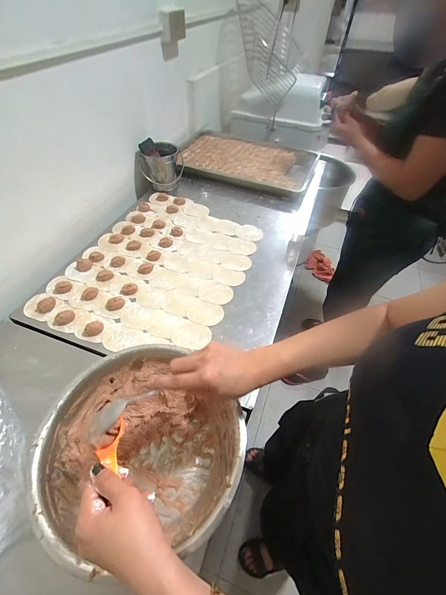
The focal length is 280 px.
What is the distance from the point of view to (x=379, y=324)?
37.2 centimetres

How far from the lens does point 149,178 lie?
1022 mm

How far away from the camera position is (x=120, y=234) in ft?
2.789

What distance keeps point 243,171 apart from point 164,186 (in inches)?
12.61

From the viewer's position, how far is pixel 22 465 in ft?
1.523

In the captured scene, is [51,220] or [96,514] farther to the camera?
[51,220]

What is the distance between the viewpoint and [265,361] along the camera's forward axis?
1.197 ft

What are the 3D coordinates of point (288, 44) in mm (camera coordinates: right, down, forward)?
(423, -1646, 1796)

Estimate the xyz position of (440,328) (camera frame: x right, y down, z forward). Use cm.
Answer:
(16.5, 2.4, 20.9)

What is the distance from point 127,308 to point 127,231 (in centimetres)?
30.5

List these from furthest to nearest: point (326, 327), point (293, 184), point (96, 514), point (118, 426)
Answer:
point (293, 184), point (326, 327), point (118, 426), point (96, 514)

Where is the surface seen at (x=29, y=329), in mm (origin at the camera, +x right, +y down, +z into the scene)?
(-444, 74, 634)

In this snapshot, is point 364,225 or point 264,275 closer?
point 264,275

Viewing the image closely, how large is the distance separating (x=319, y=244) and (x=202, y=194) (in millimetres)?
1253

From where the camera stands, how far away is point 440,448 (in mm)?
161

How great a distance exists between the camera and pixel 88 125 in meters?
0.913

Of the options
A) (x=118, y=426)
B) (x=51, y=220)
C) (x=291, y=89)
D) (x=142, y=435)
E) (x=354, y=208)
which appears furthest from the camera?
(x=291, y=89)

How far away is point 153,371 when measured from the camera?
49.4 cm

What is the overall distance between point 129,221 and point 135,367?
0.577 meters

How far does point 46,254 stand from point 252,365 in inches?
26.53

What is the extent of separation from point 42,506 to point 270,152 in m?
1.353

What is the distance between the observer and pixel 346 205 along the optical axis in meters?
2.128

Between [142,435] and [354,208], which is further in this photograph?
[354,208]
